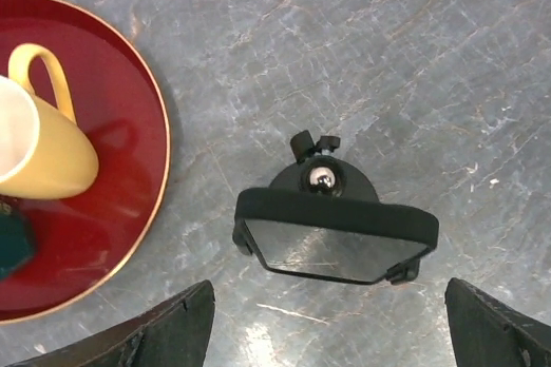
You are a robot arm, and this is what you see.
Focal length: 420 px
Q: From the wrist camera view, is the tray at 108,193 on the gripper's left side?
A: yes
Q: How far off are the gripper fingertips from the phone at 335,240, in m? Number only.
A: 0.023
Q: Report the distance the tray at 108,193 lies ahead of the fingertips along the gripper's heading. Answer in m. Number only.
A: 0.196
